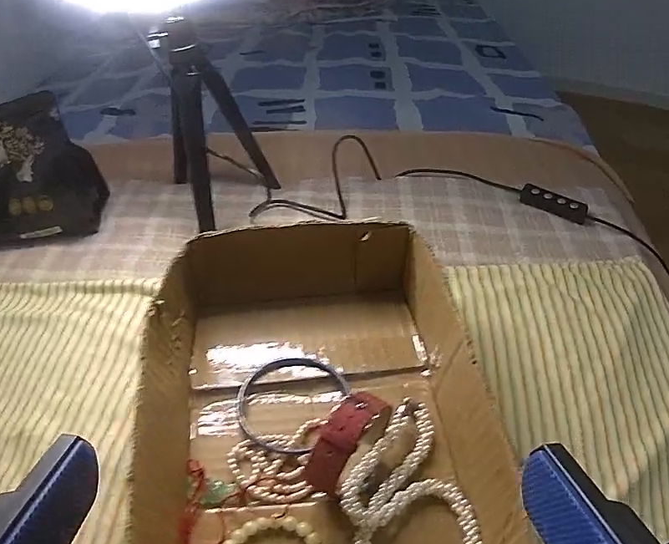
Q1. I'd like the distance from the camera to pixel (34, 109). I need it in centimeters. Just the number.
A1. 38.3

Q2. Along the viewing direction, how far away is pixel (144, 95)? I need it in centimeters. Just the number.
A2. 74.5

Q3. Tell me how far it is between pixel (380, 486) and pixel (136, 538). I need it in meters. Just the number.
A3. 0.135

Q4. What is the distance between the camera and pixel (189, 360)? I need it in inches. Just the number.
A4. 13.0

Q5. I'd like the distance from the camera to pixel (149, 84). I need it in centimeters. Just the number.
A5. 79.6

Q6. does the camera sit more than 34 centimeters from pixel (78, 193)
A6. Yes.

